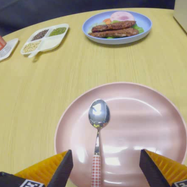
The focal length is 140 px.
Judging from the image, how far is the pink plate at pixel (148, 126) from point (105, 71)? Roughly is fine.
15 cm
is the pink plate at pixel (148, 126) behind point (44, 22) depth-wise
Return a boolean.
false
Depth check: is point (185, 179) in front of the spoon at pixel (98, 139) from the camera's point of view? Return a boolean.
true
